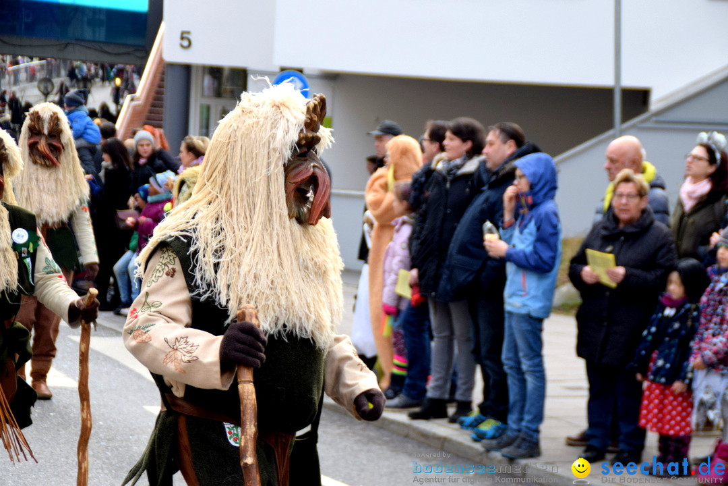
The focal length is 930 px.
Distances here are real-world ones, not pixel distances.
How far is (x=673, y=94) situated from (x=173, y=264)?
1329cm

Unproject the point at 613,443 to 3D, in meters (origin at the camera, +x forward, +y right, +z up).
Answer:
(6.20, 1.66, -1.33)

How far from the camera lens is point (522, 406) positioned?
19.6 feet

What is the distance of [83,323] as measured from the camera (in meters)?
3.93

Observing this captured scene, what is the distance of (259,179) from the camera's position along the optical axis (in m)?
2.86

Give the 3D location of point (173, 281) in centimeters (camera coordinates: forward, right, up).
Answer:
(280, -57, -11)

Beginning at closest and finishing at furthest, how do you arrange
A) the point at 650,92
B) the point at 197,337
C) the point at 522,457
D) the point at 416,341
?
1. the point at 197,337
2. the point at 522,457
3. the point at 416,341
4. the point at 650,92

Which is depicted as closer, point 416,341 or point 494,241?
point 494,241

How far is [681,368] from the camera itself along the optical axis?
552 cm

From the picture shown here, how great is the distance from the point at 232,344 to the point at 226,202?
50cm

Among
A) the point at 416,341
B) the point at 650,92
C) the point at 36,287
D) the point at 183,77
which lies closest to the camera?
the point at 36,287

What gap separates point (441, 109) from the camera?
1764 centimetres

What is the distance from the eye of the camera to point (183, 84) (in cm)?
1794

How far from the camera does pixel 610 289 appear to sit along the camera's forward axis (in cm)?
577

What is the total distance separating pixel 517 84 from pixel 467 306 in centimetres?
1123

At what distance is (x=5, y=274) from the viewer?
4.08m

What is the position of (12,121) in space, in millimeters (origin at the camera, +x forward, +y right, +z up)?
(23359, -8811, 3033)

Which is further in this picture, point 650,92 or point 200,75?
point 200,75

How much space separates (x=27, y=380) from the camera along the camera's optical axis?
24.2 feet

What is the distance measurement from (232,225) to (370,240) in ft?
16.8

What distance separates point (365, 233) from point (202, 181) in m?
5.13

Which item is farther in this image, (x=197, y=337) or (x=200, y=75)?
(x=200, y=75)

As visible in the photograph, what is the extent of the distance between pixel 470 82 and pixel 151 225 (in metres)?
8.97
